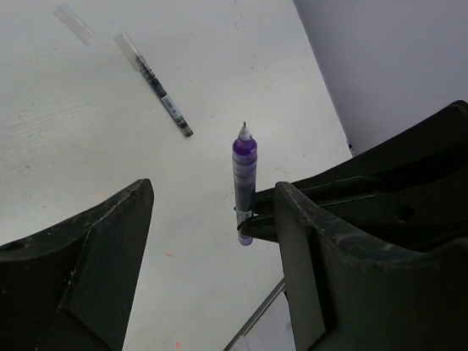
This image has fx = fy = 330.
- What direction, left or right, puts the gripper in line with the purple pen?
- I'm going with right.
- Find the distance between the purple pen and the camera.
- Its depth is about 12.1 cm.
